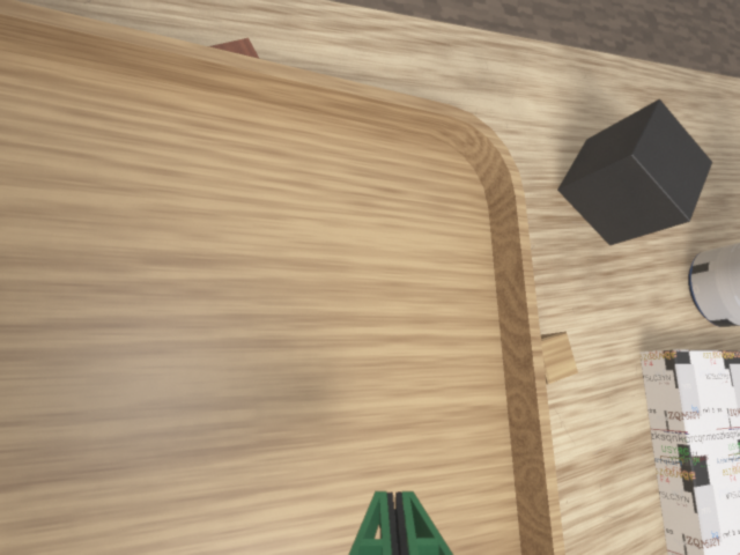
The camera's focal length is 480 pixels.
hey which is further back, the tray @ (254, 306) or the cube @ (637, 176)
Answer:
cube
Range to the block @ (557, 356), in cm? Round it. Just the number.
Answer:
23
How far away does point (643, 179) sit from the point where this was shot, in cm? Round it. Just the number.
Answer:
25
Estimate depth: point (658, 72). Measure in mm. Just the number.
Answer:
361
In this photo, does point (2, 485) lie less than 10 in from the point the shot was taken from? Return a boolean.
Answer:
True
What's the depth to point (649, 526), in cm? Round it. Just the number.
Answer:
26
